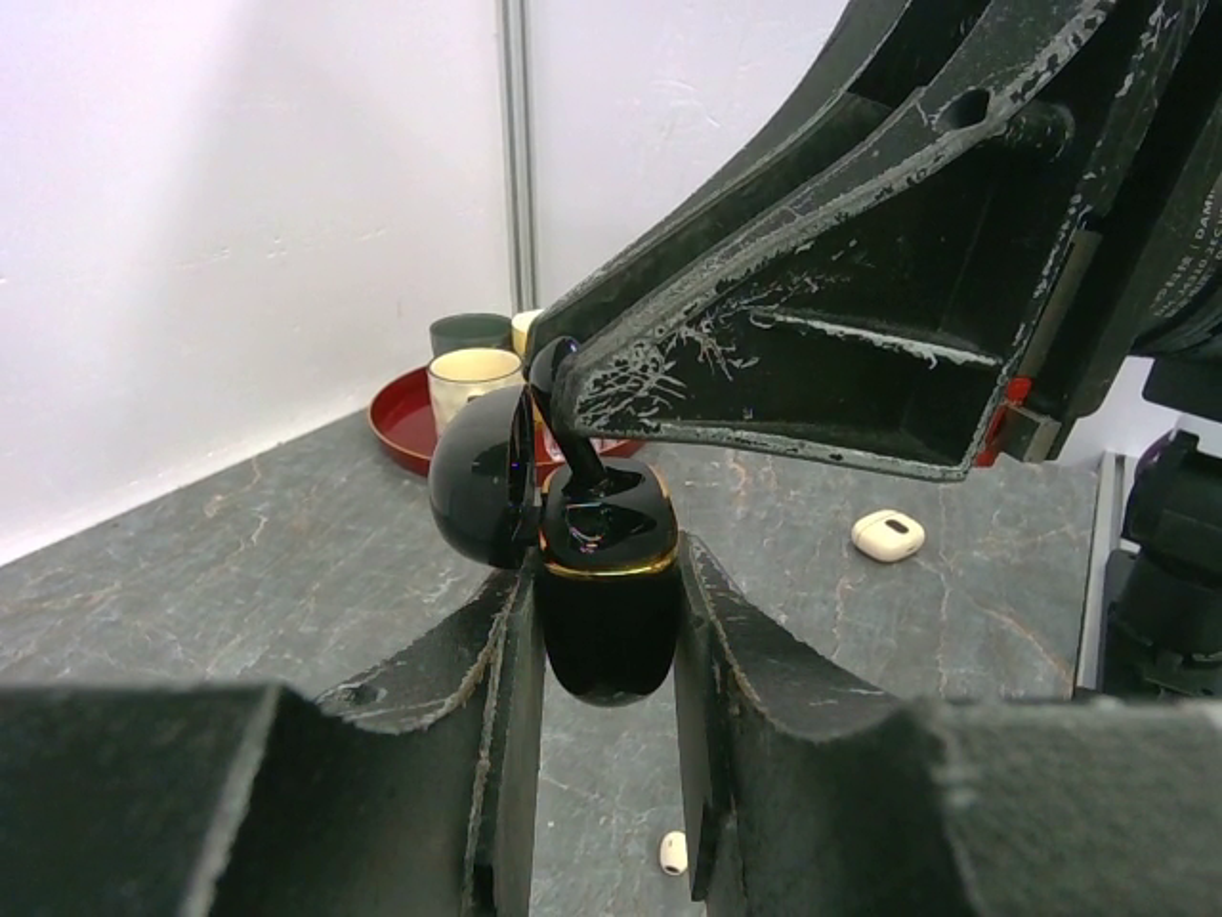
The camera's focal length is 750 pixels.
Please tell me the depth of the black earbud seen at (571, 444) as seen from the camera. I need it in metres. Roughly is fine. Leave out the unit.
0.13
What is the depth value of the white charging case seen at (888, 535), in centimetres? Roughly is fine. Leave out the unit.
58
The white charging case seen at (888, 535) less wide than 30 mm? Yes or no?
No.
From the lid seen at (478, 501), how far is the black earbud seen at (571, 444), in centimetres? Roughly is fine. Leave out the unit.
3
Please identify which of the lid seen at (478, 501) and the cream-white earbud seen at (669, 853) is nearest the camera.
lid
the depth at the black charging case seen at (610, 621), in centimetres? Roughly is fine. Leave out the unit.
12
